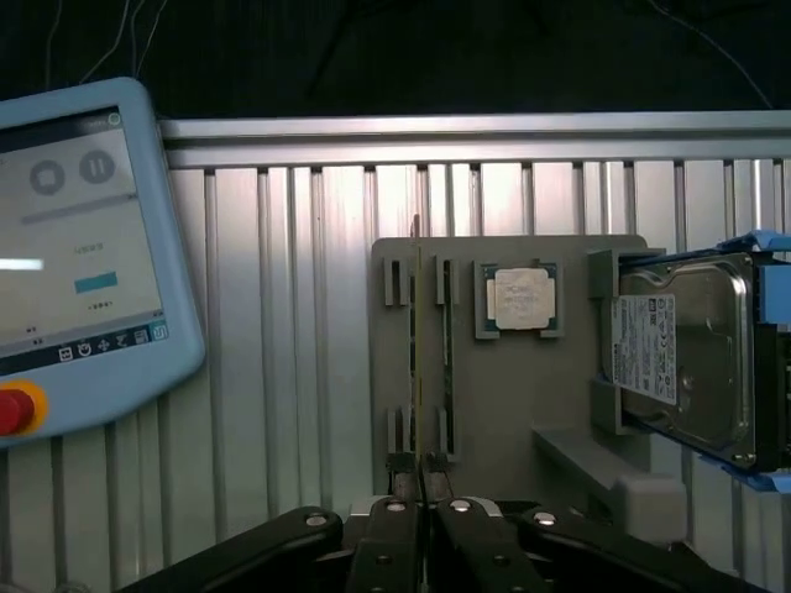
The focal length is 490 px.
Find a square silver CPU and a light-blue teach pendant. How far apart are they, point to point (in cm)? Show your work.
Square silver CPU: pixel (519, 300), depth ~ 34.7 cm
Light-blue teach pendant: pixel (74, 236), depth ~ 32.9 cm
Difference in the image plane ~ 31.1 cm
Depth difference = 34.7 - 32.9 = 1.8 cm
Straight-line distance = sqrt(difference in the image plane**2 + depth difference**2) = sqrt(31.1**2 + 1.8**2) = 31.2 cm
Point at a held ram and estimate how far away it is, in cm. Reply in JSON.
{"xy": [420, 358], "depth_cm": 35.7}
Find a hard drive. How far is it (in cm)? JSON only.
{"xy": [686, 352], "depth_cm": 25.6}
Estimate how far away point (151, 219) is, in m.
0.328
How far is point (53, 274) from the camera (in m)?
0.328
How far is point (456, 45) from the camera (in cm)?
118.8
